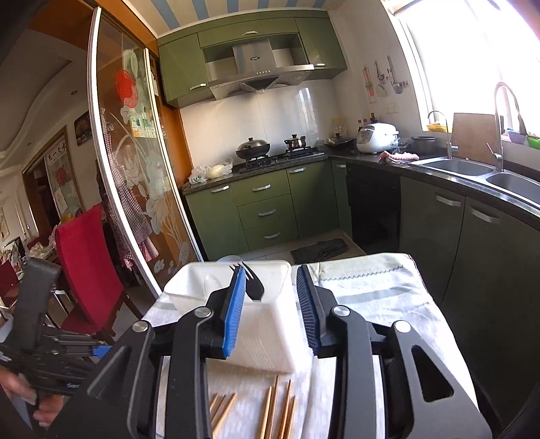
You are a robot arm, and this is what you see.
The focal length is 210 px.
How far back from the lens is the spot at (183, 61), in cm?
Approximately 136.1 cm.
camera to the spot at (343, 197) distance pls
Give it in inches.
Approximately 64.6 in.
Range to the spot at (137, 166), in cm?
Approximately 100.7 cm.
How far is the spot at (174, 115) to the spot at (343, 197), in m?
Approximately 1.813 m.
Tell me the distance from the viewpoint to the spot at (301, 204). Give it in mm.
Approximately 1808 mm.
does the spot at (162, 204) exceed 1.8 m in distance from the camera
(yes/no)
No.
